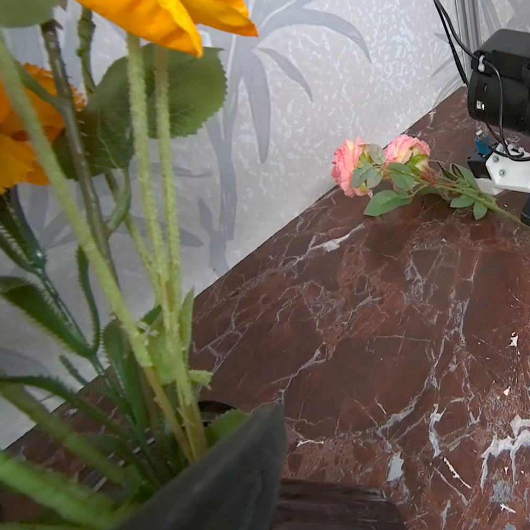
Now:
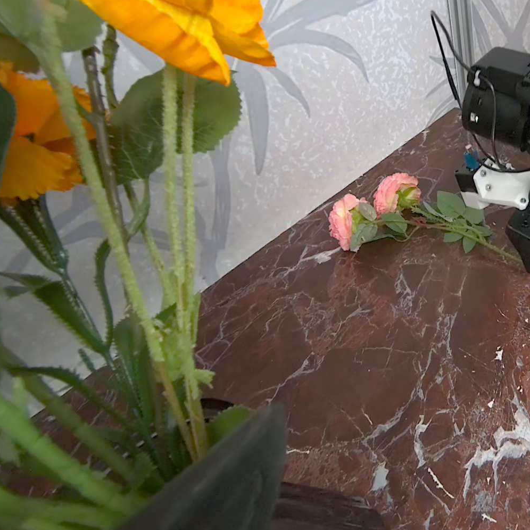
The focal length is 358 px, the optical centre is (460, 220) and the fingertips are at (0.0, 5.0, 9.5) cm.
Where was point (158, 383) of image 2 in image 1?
[149, 388]
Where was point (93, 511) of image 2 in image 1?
out of view
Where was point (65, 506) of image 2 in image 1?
out of view
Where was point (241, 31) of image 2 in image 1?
out of view
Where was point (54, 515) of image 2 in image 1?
out of view
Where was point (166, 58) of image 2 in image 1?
[124, 26]
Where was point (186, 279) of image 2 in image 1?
[171, 277]
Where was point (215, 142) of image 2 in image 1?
[197, 125]
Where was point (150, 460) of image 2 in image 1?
[139, 474]
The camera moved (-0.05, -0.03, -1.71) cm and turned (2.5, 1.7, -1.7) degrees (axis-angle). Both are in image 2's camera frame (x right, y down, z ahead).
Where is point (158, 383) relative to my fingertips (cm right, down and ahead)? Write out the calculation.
Match in image 1: (149, 388)
Lens distortion: small
Without the rotation = (149, 388) rotated by (-2.5, -1.7, 1.7) degrees = (117, 402)
Disparity in x = 117 - 158 = -41 px
Pixels from centre = 117 - 460 = -343 px
Depth = (focal length * move right - pixels from centre * move ahead) / disparity = (358 * (-0.05) - (-343) * (-1.71)) / (-41) = (-17.9 - 586.53) / (-41) = -604.43 / (-41) = 14.7 cm
Right of the camera ≈ -12.4 cm
Down from the camera ≈ 6.3 cm
Offset = (right, down, depth) - fingertips = (-12.4, 6.3, 14.7) - (0.0, 5.0, 9.5) = (-12.4, 1.3, 5.2) cm
Between the fingers? no
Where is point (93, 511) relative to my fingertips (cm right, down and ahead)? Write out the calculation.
Match in image 1: out of view, so can't triangulate
Depth ≈ 11.6 cm
Right of the camera ≈ -11.9 cm
Down from the camera ≈ 8.8 cm
Offset = (right, down, depth) - fingertips = (-11.9, 8.8, 11.6) - (0.0, 5.0, 9.5) = (-11.9, 3.8, 2.1) cm
Between the fingers? no
